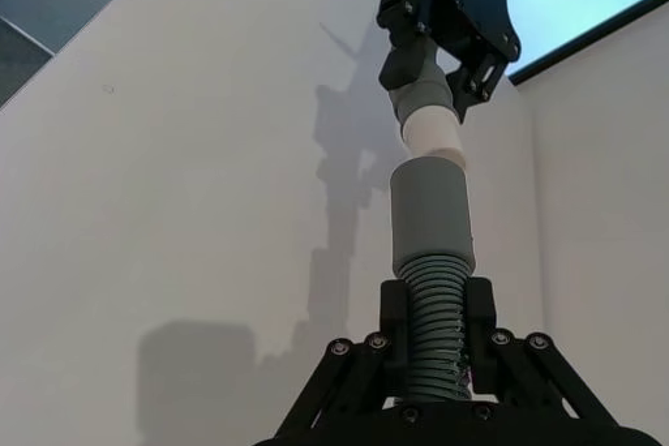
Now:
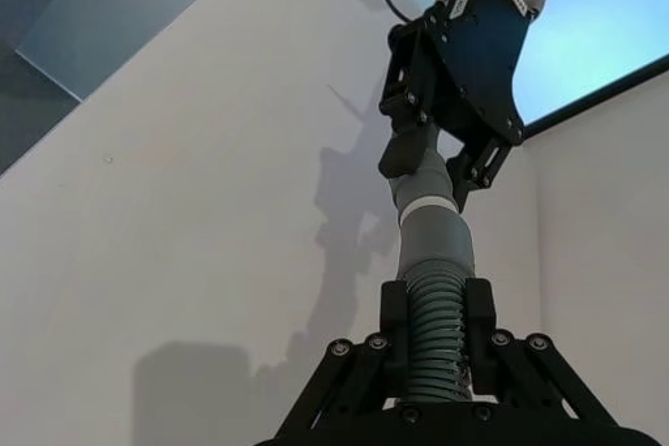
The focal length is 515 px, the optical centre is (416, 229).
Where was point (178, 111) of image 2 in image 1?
[171, 44]
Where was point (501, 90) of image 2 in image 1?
[496, 5]
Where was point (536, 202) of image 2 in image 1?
[532, 146]
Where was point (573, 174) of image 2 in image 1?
[568, 115]
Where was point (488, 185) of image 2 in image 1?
[487, 99]
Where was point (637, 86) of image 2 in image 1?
[631, 23]
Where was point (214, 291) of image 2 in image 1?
[220, 221]
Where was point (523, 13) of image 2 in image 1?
out of view
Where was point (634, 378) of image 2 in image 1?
[632, 309]
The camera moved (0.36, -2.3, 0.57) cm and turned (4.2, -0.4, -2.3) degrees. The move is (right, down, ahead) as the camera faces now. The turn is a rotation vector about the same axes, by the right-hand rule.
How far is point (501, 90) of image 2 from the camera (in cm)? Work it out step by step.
Match in image 1: (496, 5)
Lens distortion: small
Corrected for the turn = (496, 5) rotated by (-4.2, 0.4, 2.3) degrees = (505, 52)
Parallax in y = 52 − 90 = -38 px
Pixels from centre = 52 − 229 = -177 px
Depth = (focal length × move down − pixels from centre × move ahead) / parallax = (515 × (-2.3) − (-177) × 0.57) / (-38) = (-1184.5 − (-100.89)) / (-38) = -1083.61 / (-38) = 28.5 cm
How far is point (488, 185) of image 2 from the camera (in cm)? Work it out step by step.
Match in image 1: (487, 99)
Lens distortion: small
Corrected for the turn = (487, 99) rotated by (-4.2, 0.4, 2.3) degrees = (494, 141)
Parallax in y = 141 − 185 = -44 px
Pixels from centre = 141 − 229 = -88 px
Depth = (focal length × move down − pixels from centre × move ahead) / parallax = (515 × (-2.3) − (-88) × 0.57) / (-44) = (-1184.5 − (-50.16)) / (-44) = -1134.34 / (-44) = 25.8 cm
